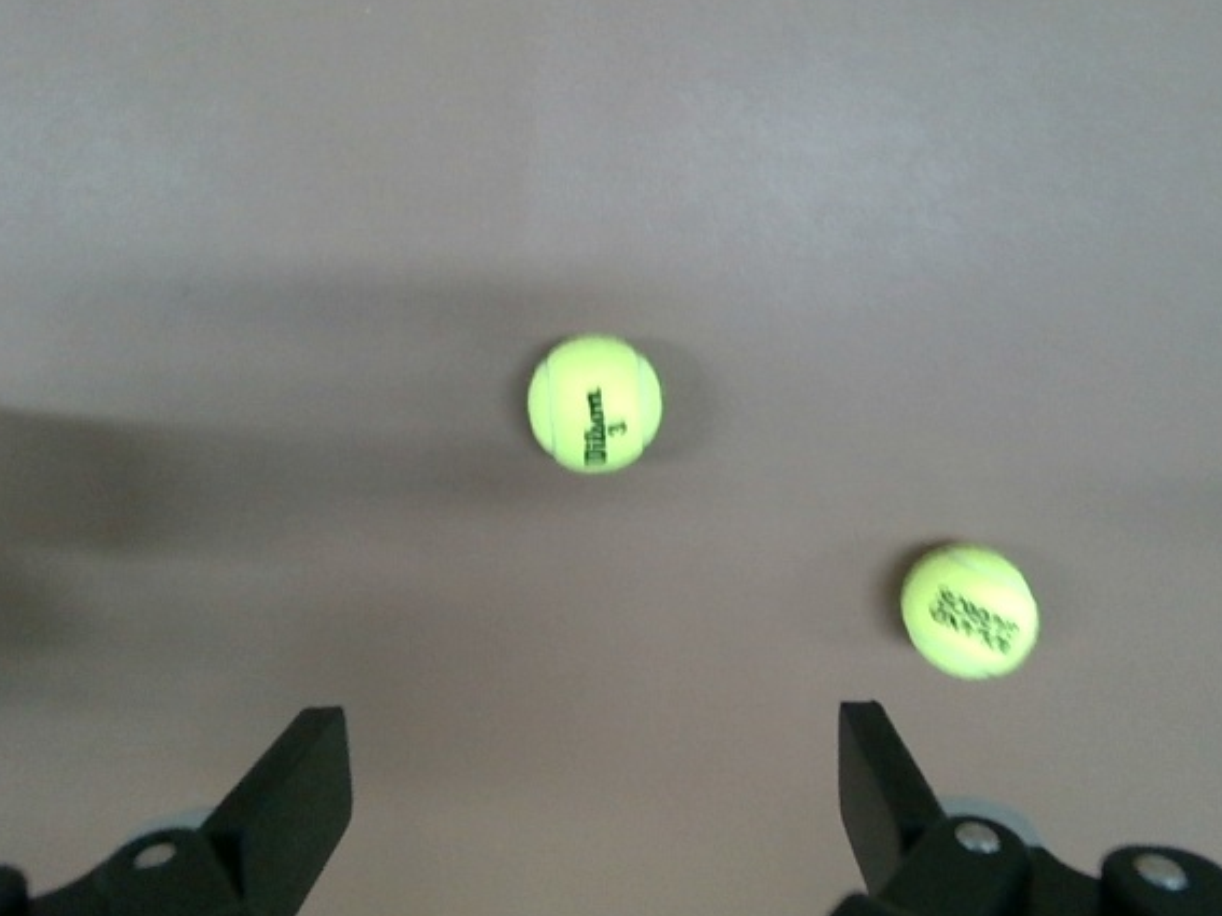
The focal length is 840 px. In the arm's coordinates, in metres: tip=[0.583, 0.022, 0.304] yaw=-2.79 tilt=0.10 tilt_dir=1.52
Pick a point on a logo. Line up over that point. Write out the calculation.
Logo: at (598, 404)
Spot straight below the gripper: (642, 432)
Offset right in the image: about -0.021 m
Offset up in the image: about 0.016 m
Image right, in the arm's axes = (cos(yaw), sin(yaw)) = (cos(-2.79), sin(-2.79)) = (-0.939, -0.344)
Image up, in the arm's axes = (-sin(yaw), cos(yaw)) = (0.344, -0.939)
Move = offset right * image right + offset up * image up = -0.021 * (-0.939, -0.344) + 0.016 * (0.344, -0.939) = (0.025, -0.008) m
Goal = tip + move = (0.583, 0.022) + (0.025, -0.008) = (0.608, 0.014) m
Distance to move = sqrt(0.025^2 + (-0.008)^2) = 0.026 m
Lined up to begin with (within 0.02 m)? 0.026 >= 0.02, so no
